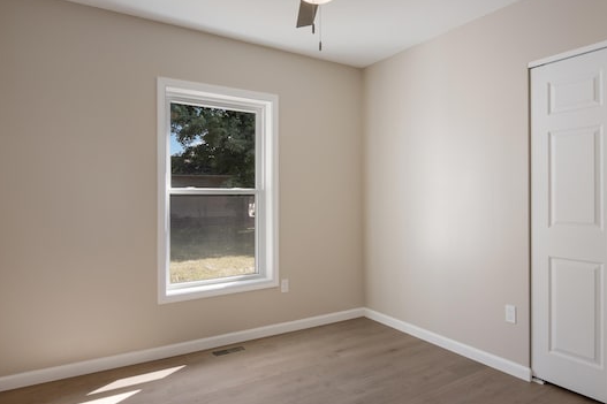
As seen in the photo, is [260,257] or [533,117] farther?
[260,257]

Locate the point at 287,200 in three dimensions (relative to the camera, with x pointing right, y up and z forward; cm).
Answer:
(-15, 1, 380)

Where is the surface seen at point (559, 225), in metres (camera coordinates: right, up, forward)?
(1.69, -0.15, 2.56)

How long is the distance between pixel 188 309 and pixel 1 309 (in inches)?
48.0

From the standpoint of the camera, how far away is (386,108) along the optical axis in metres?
3.95

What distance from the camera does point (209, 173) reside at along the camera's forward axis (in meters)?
3.54

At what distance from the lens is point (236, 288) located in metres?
3.54

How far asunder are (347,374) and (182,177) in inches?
80.7

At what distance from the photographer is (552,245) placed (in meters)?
2.60

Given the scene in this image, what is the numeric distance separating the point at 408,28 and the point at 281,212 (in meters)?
1.94

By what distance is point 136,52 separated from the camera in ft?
10.2

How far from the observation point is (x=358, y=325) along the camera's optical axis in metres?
3.95

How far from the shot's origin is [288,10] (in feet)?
9.69

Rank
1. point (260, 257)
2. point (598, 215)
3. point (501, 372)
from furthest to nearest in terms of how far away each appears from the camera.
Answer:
1. point (260, 257)
2. point (501, 372)
3. point (598, 215)

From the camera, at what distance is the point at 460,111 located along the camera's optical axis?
3204 mm

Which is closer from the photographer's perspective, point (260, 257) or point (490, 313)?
point (490, 313)

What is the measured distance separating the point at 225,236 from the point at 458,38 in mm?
2616

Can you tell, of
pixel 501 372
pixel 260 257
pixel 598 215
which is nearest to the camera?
pixel 598 215

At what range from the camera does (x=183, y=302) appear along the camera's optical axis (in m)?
3.30

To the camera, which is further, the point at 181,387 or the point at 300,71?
the point at 300,71

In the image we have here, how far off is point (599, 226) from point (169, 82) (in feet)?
10.5

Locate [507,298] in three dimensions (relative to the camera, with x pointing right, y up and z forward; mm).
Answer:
(1499, -710, 2869)

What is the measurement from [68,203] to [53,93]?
2.52ft
